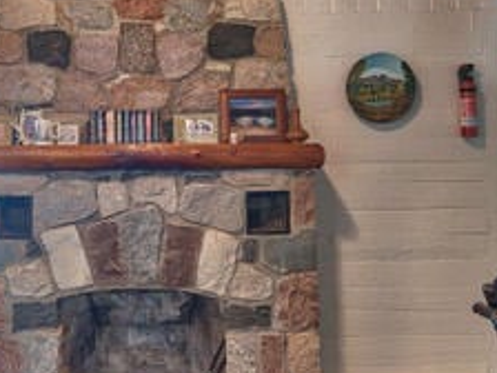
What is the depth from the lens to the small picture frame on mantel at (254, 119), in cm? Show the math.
Edges: (218, 115), (289, 115)
Real size across the view ≈ 37.1 cm
Size in the image = 289 - 218 = 71 px
Focal length ≈ 710 px
Distance = focal length * real size / size in the image = 710 * 37.1 / 71 = 371.0 cm
